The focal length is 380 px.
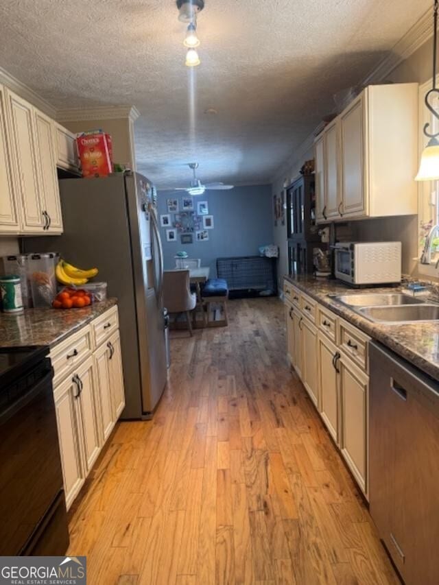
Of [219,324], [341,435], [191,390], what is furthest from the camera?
[219,324]

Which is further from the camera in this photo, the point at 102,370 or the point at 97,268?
the point at 97,268

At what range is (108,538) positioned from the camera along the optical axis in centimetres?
168

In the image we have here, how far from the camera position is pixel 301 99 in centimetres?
333

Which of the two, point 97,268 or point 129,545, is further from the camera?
point 97,268

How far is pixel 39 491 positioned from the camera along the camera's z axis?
139cm

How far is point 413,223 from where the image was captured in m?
2.41

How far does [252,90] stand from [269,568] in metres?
3.14

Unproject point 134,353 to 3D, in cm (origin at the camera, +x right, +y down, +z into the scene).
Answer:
(-63, 45, 279)

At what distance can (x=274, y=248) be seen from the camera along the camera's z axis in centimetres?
792

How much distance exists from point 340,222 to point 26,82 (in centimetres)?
268

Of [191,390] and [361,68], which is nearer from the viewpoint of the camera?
[361,68]

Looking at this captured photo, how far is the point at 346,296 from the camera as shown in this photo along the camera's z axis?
2.33 m

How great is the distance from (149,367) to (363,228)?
2.12 metres

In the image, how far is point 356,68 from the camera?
2.75 m

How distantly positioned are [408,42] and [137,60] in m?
1.68

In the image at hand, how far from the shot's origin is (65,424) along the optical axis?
1.72m

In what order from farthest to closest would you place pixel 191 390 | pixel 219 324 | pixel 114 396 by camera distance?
pixel 219 324, pixel 191 390, pixel 114 396

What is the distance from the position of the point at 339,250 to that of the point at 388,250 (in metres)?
0.42

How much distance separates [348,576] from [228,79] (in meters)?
3.02

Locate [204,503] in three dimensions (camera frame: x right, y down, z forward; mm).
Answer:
(-77, 1048, 1882)

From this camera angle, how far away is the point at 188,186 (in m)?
7.95

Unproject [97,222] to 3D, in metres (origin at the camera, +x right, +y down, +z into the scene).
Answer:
(-0.86, -0.49, 2.65)
